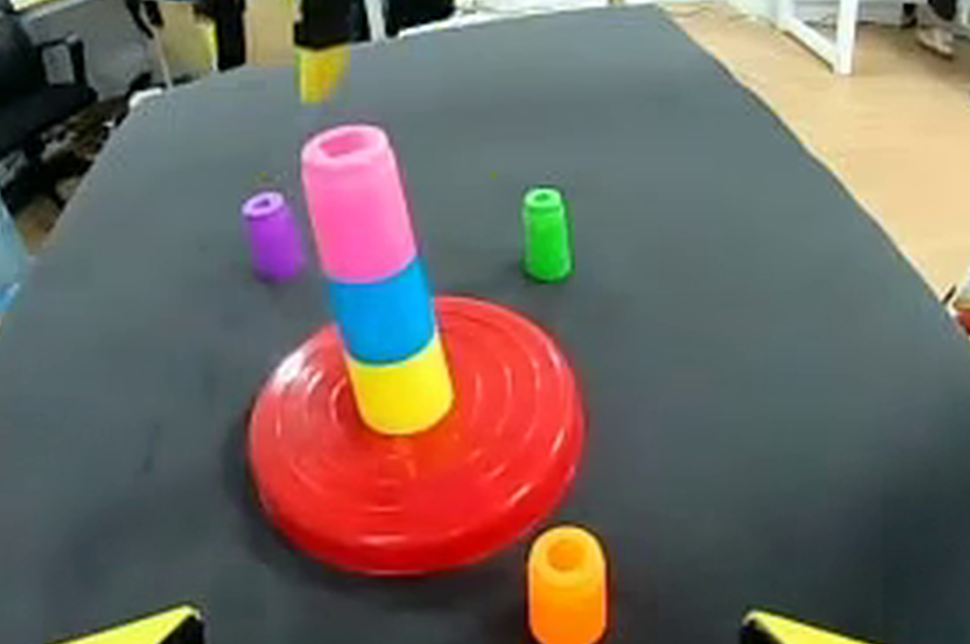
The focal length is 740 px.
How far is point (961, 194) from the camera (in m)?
1.796
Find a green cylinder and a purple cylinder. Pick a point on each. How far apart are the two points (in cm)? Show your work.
Green cylinder: at (544, 236), depth ~ 44.9 cm
Purple cylinder: at (274, 236), depth ~ 49.2 cm
Offset across the image ~ 18.0 cm
Depth offset = 49.2 - 44.9 = 4.3 cm
Total distance = sqrt(offset across the image**2 + depth offset**2) = sqrt(18.0**2 + 4.3**2) = 18.5 cm
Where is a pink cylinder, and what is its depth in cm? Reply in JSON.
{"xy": [351, 194], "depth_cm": 27.5}
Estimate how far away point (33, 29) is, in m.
2.482
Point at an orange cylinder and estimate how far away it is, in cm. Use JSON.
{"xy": [565, 593], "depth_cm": 25.8}
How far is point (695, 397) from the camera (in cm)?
38.2
